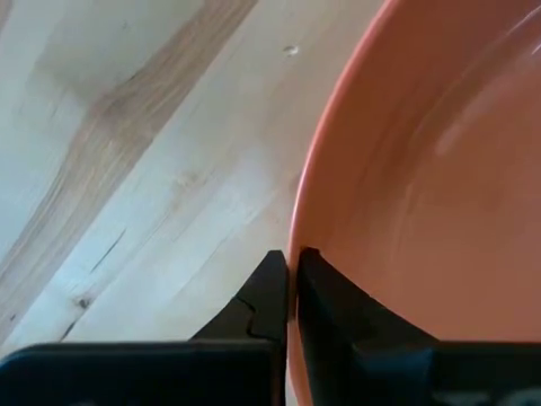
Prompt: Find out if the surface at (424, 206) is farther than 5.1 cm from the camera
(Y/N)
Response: Y.

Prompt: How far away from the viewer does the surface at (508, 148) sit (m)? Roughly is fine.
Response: 0.11 m.

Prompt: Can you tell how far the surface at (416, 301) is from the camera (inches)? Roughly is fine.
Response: 5 in.

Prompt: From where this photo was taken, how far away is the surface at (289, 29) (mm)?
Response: 108 mm.

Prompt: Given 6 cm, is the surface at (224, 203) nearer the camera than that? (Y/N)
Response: N.

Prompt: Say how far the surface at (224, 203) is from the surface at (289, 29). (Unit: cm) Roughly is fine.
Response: 6 cm.

